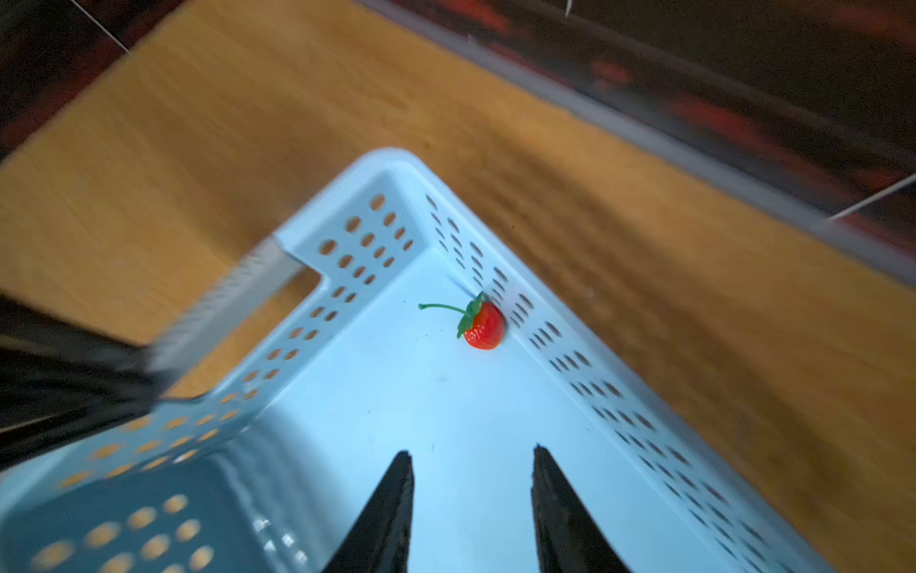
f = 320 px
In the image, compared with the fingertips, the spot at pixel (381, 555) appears lower.
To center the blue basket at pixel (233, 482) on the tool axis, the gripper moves 6 inches to the left and 4 inches down.
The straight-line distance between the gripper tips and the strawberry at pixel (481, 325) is 4 inches.
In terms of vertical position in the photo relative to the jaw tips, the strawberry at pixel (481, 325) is further up.
